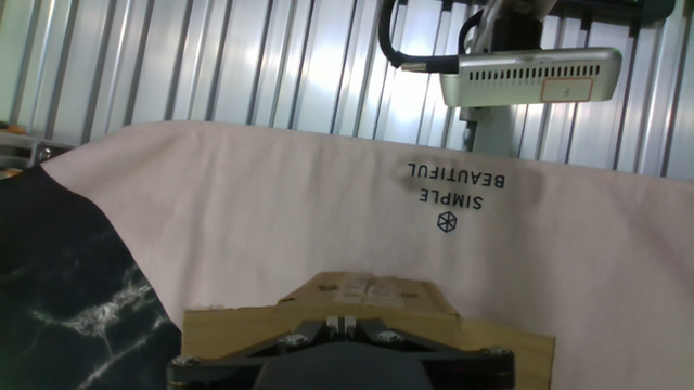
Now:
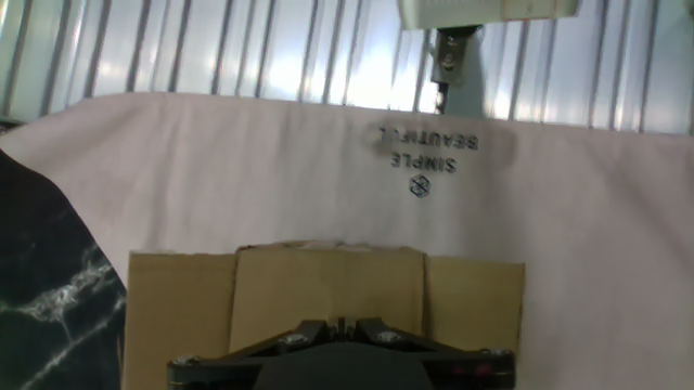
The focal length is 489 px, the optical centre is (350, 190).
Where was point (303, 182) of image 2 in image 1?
[333, 213]
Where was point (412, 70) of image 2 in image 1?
[443, 108]
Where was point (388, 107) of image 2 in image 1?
[417, 142]
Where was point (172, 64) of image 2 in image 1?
[210, 93]
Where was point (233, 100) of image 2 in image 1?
[268, 130]
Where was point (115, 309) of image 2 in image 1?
[154, 327]
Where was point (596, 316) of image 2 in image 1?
[614, 354]
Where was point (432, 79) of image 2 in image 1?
[460, 118]
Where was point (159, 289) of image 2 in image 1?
[211, 341]
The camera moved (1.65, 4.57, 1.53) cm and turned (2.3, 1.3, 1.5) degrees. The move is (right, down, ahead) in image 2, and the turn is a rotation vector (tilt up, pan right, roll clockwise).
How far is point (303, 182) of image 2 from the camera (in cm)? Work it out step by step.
In image 1: (333, 213)
Lens distortion: small
With the camera's turn undone = (333, 213) rotated by (-2.3, -1.3, -1.5) degrees = (323, 233)
Shift in y = 233 - 182 = 51 px
Pixels from centre = 233 - 190 = 43 px
Depth = (focal length * move down - pixels from centre * move ahead) / shift = (489 * 4.57 - 43 * 1.53) / 51 = (2234.73 - 65.79) / 51 = 2168.94 / 51 = 42.5 cm
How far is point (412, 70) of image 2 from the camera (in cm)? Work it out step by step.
In image 1: (443, 108)
Lens distortion: small
With the camera's turn undone = (443, 108) rotated by (-2.3, -1.3, -1.5) degrees = (429, 126)
Shift in y = 126 - 70 = 56 px
Pixels from centre = 126 - 190 = -64 px
Depth = (focal length * move down - pixels from centre * move ahead) / shift = (489 * 4.57 - (-64) * 1.53) / 56 = (2234.73 - (-97.92)) / 56 = 2332.65 / 56 = 41.7 cm
